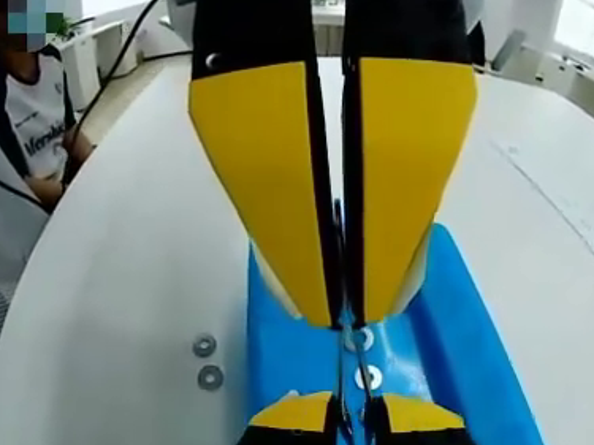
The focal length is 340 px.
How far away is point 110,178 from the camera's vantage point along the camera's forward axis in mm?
347

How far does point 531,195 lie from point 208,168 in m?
0.369

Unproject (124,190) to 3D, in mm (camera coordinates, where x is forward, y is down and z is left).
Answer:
(325, -36, 186)

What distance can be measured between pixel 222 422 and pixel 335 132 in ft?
1.158

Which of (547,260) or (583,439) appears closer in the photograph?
(583,439)

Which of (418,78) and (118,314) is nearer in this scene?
(418,78)

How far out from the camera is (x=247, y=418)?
15.9cm

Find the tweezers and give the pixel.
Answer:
(342, 425)

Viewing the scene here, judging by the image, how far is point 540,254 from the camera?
249 mm

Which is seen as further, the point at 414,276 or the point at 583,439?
the point at 583,439

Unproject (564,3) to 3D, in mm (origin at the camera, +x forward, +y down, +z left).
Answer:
(2577, -2994, -3202)

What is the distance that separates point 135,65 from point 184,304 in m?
4.677

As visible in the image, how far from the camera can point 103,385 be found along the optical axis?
0.169m

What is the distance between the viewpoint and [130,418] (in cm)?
15.4

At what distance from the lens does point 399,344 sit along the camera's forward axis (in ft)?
0.622

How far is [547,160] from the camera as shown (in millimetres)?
395

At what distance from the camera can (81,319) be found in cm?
20.5
